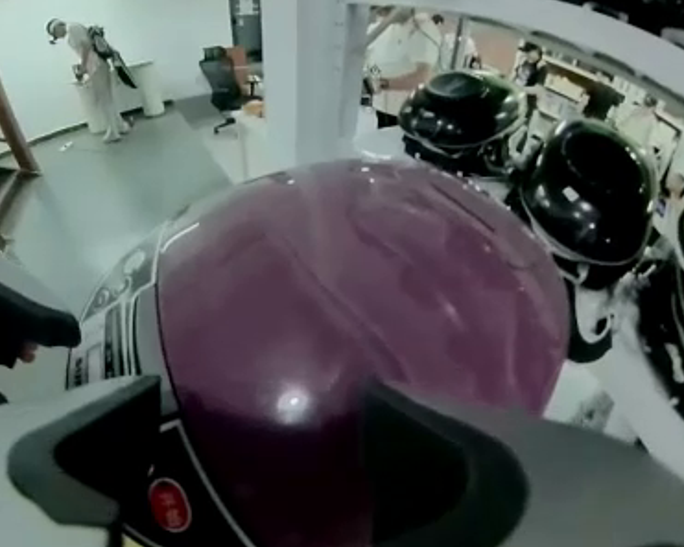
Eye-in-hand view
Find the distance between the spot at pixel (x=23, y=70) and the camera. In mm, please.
1382 millimeters.
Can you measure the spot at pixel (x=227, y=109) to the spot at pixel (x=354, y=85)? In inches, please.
118.5 inches.
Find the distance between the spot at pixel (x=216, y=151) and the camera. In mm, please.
2574 millimeters.
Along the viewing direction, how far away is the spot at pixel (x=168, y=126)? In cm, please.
264.9 centimeters.
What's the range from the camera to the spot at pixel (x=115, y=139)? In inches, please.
88.1 inches.
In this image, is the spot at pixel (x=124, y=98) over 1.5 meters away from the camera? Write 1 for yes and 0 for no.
1
